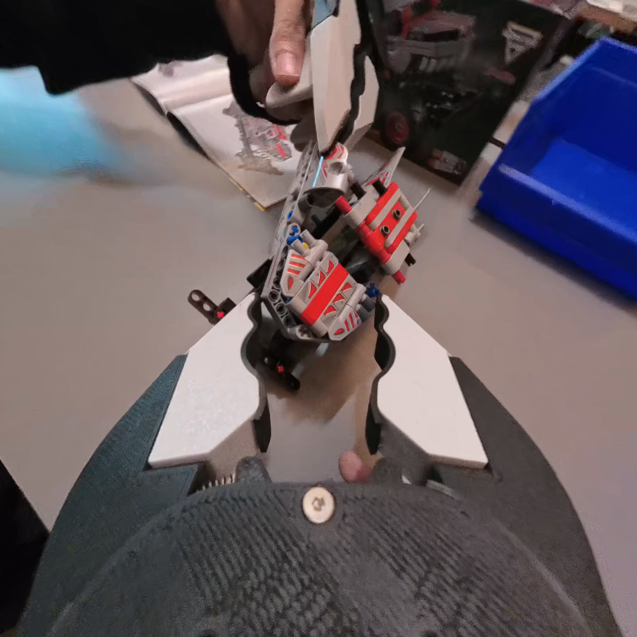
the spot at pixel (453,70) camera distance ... 10.1 in
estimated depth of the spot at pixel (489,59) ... 9.3 in
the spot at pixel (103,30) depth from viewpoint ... 8.0 in
